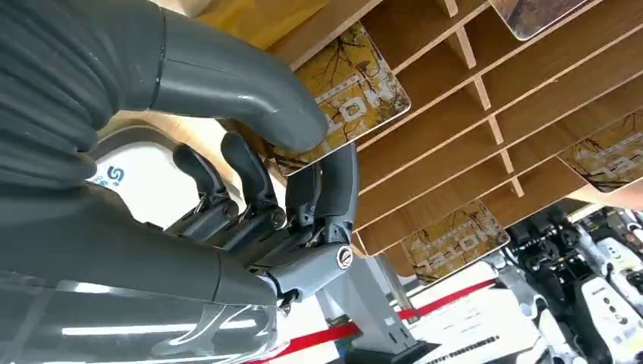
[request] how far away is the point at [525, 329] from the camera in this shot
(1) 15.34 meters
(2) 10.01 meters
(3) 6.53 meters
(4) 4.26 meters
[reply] 3
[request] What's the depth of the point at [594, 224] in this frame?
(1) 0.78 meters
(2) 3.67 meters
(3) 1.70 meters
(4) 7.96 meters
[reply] 2
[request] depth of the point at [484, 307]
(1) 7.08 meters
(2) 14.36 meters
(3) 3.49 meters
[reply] 1
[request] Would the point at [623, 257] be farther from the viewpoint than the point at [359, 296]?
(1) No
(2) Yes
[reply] 2
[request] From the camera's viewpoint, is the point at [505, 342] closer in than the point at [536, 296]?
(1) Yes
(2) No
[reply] 2
